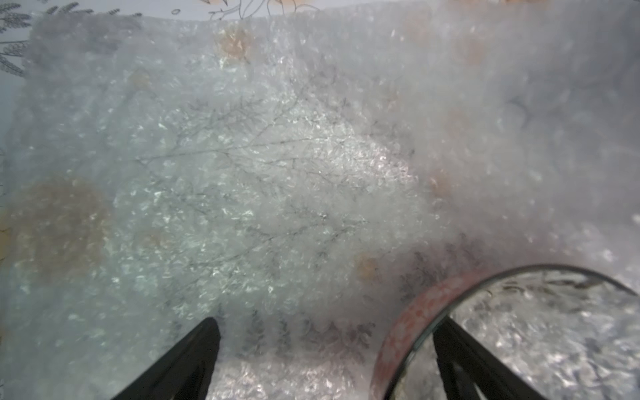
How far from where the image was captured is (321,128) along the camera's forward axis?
4.85 inches

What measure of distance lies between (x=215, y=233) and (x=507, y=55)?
7.75 inches

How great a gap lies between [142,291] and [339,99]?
0.448 feet

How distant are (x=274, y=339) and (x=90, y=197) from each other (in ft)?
0.37

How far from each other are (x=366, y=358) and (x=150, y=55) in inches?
7.33

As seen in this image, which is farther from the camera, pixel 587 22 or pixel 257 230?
pixel 587 22

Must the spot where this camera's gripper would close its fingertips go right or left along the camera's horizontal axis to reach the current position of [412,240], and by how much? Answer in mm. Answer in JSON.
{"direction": "right", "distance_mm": 50}

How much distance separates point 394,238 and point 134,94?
0.15m

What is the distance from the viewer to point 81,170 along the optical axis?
10.9 cm

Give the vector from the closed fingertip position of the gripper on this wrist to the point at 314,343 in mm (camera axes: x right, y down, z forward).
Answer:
(-5, 21, 24)

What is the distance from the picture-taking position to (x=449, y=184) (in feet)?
0.43

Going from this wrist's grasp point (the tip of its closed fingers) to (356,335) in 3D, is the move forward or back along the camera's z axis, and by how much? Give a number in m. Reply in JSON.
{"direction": "forward", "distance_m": 0.027}

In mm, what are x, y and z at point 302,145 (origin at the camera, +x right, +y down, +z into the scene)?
(-11, -27, 122)

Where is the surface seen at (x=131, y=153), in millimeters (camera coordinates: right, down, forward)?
(-95, -21, 112)

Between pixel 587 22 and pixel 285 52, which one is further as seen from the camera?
pixel 587 22

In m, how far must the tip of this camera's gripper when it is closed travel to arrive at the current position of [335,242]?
0.04

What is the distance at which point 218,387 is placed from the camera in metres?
0.11

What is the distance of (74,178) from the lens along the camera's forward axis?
10.8cm

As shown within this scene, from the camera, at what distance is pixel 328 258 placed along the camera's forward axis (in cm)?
12.2

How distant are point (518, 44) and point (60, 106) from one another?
0.833 feet

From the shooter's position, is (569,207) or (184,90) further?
(569,207)

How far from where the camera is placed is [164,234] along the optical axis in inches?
4.43

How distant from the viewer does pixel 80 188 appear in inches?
4.27

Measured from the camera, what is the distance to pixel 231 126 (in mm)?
118

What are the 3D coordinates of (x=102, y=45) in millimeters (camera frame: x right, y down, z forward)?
(-110, -71, 111)
